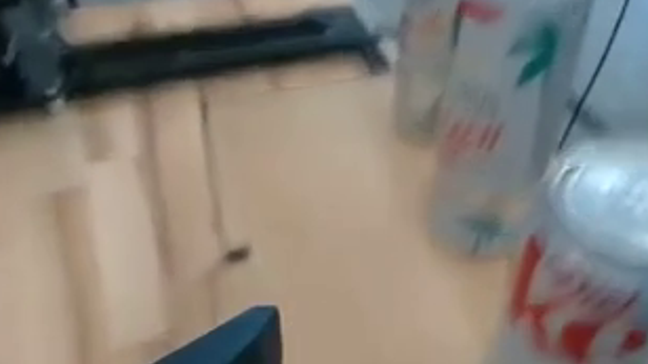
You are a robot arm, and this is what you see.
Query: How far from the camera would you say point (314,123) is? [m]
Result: 0.441 meters
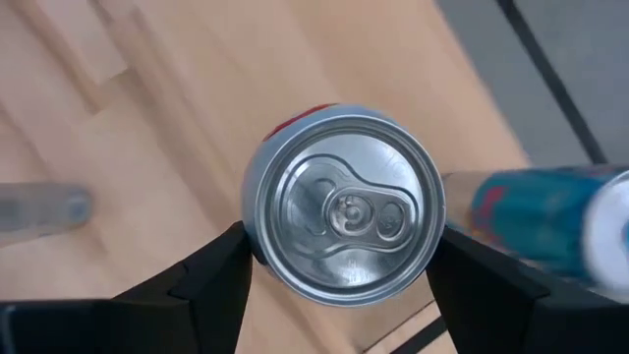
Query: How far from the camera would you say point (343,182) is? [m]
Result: 0.089 meters
